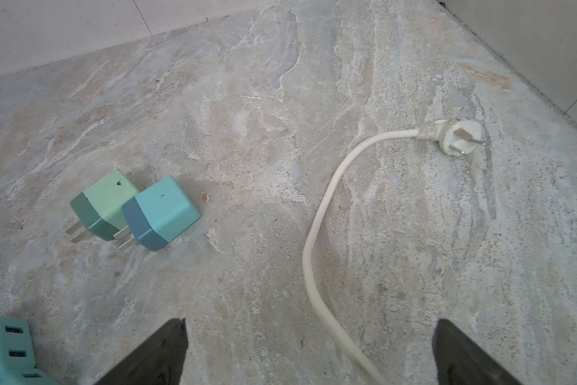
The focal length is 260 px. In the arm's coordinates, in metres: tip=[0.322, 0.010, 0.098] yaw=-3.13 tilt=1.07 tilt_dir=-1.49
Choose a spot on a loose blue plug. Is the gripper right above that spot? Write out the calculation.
Loose blue plug: pixel (164, 208)
Going straight down, the gripper lands at: (317, 352)
Gap right in the picture ≈ -0.115 m
Gap up in the picture ≈ 0.090 m
Picture right, in the arm's axes = (cos(yaw), sin(yaw)) = (cos(-3.13), sin(-3.13)) = (-1.000, -0.012)
Picture up, in the arm's axes = (-sin(yaw), cos(yaw)) = (0.012, -1.000)
Move = gap right · picture right + gap up · picture up = -0.115 · (-1.000, -0.012) + 0.090 · (0.012, -1.000) = (0.116, -0.089) m
New position = tip + move = (0.322, 0.010) + (0.116, -0.089) = (0.438, -0.079) m
Length of the move = √(0.116² + (-0.089)²) = 0.146 m
Lined up (within 0.02 m)? 0.146 ≥ 0.02, so no
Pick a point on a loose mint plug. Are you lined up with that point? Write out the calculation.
Loose mint plug: pixel (106, 199)
Going straight down, the gripper lands at: (317, 352)
Gap right in the picture ≈ -0.169 m
Gap up in the picture ≈ 0.103 m
Picture right, in the arm's axes = (cos(yaw), sin(yaw)) = (cos(-3.13), sin(-3.13)) = (-1.000, -0.012)
Picture up, in the arm's axes = (-sin(yaw), cos(yaw)) = (0.012, -1.000)
Move = gap right · picture right + gap up · picture up = -0.169 · (-1.000, -0.012) + 0.103 · (0.012, -1.000) = (0.170, -0.101) m
New position = tip + move = (0.322, 0.010) + (0.170, -0.101) = (0.492, -0.091) m
Length of the move = √(0.170² + (-0.101)²) = 0.198 m
Lined up (within 0.02 m)? 0.198 ≥ 0.02, so no
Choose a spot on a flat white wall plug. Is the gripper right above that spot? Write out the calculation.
Flat white wall plug: pixel (455, 137)
Going straight down, the gripper lands at: (317, 352)
Gap right in the picture ≈ 0.126 m
Gap up in the picture ≈ 0.144 m
Picture right, in the arm's axes = (cos(yaw), sin(yaw)) = (cos(-3.13), sin(-3.13)) = (-1.000, -0.012)
Picture up, in the arm's axes = (-sin(yaw), cos(yaw)) = (0.012, -1.000)
Move = gap right · picture right + gap up · picture up = 0.126 · (-1.000, -0.012) + 0.144 · (0.012, -1.000) = (-0.124, -0.146) m
New position = tip + move = (0.322, 0.010) + (-0.124, -0.146) = (0.198, -0.136) m
Length of the move = √((-0.124)² + (-0.146)²) = 0.192 m
Lined up (within 0.02 m)? 0.192 ≥ 0.02, so no
